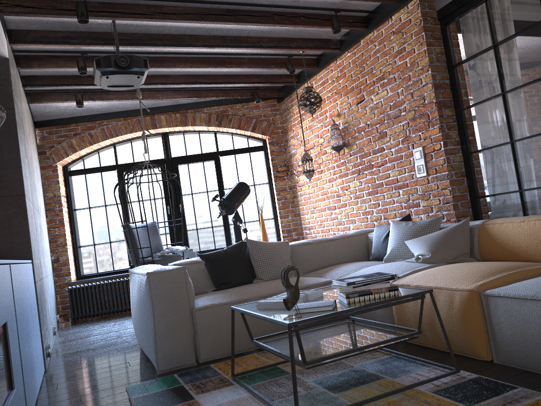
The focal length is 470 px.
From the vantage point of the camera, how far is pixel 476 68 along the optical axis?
12.3 ft

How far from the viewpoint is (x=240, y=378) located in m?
2.59

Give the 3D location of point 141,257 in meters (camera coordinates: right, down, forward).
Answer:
(-1.35, 0.54, 4.93)

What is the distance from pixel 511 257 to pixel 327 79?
10.4 feet

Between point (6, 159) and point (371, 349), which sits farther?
point (6, 159)

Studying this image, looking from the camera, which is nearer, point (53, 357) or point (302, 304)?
point (302, 304)

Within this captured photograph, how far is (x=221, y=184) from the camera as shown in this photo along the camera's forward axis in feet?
22.3

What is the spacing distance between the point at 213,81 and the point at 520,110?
11.0 ft

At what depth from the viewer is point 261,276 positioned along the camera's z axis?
3.75 meters

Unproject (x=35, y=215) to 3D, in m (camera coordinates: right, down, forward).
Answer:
(-2.19, 0.09, 4.36)

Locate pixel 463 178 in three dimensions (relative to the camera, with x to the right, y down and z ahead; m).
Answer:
(1.62, -0.23, 3.95)

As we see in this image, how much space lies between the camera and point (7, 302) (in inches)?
84.6

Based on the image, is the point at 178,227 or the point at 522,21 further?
the point at 178,227

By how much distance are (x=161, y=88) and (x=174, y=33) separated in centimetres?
149

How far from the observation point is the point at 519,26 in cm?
337

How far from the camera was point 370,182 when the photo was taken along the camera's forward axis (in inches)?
193

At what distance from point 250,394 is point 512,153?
2.64 meters

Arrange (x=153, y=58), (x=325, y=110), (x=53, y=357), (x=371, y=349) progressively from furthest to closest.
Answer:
1. (x=325, y=110)
2. (x=153, y=58)
3. (x=53, y=357)
4. (x=371, y=349)

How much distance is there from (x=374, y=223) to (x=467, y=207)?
115 centimetres

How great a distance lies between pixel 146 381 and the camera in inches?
111

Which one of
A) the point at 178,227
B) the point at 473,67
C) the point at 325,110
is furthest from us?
the point at 178,227

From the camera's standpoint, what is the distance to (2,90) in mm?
3587

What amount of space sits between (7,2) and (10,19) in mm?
357
